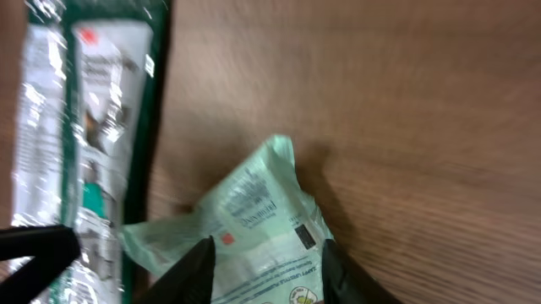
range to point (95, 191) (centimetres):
19
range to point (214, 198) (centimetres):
14
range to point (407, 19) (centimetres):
13
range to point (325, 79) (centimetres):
14
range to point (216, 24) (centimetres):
16
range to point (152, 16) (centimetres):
17
